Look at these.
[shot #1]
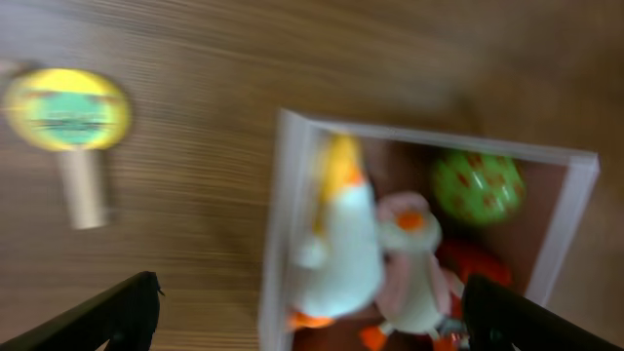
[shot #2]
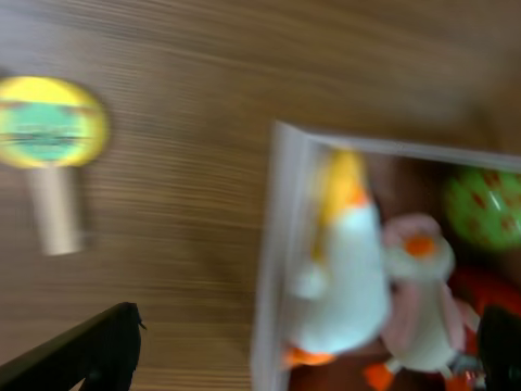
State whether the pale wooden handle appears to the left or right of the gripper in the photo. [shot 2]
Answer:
Left
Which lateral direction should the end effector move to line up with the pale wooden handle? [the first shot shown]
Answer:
Left
